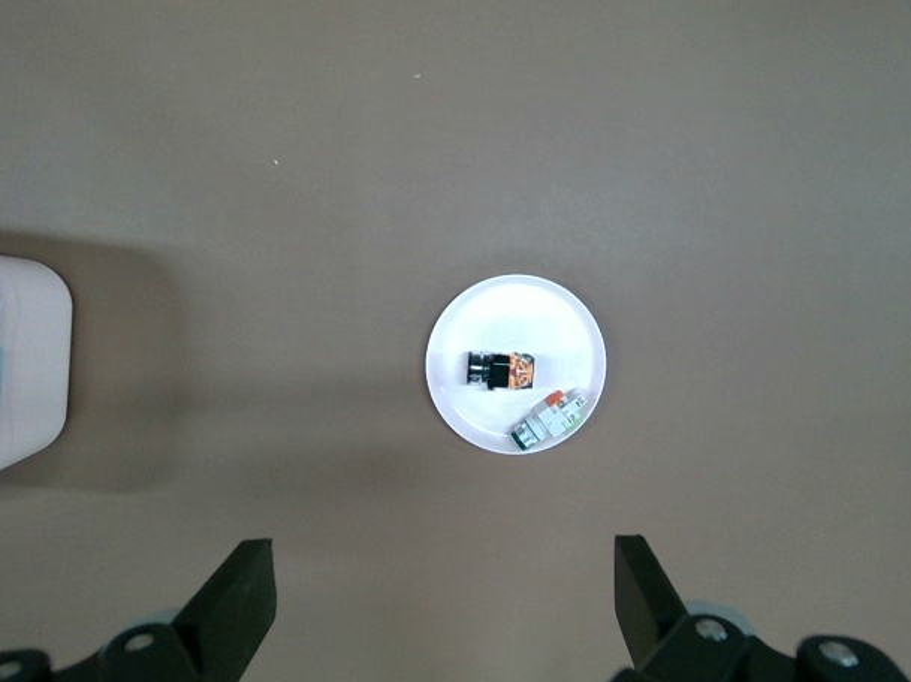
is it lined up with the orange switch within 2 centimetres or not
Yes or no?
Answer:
no
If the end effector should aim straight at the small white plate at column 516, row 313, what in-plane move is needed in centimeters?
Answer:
5.1 centimetres right and 3.4 centimetres up to line up with the small white plate.
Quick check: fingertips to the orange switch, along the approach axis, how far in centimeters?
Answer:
41.2 centimetres or so.
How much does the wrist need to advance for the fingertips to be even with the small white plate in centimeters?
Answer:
44.3 centimetres in the pointing direction.
